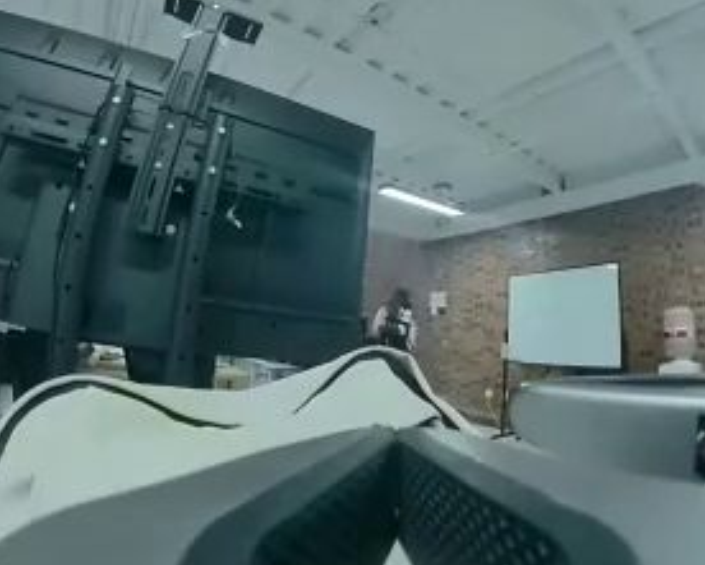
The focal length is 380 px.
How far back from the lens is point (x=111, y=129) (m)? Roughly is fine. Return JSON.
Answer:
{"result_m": 0.7}
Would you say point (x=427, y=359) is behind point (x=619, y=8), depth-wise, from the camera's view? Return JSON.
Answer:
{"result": true}
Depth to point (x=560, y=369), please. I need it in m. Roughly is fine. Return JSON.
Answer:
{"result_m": 3.4}
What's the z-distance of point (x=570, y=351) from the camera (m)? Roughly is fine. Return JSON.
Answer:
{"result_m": 3.2}
